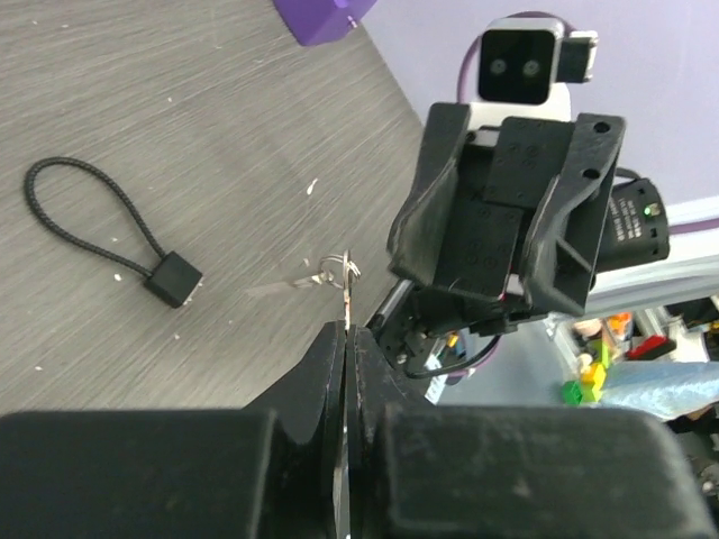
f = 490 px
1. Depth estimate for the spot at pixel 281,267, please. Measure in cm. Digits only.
46.7
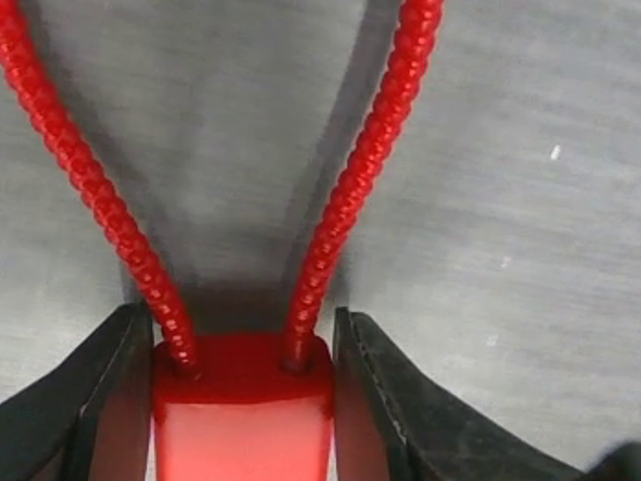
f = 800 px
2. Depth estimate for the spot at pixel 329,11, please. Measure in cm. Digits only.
11.2
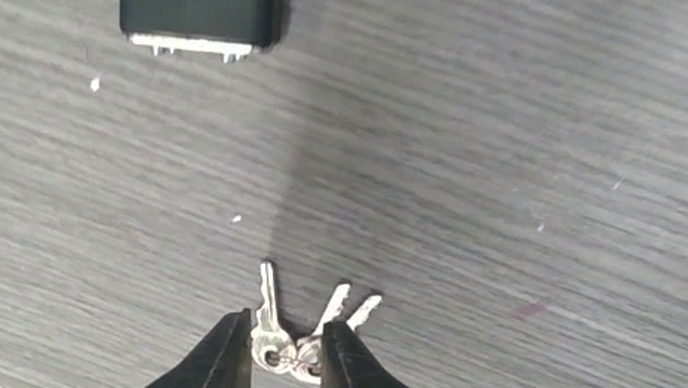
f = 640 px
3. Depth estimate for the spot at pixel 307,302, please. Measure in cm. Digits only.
17.4
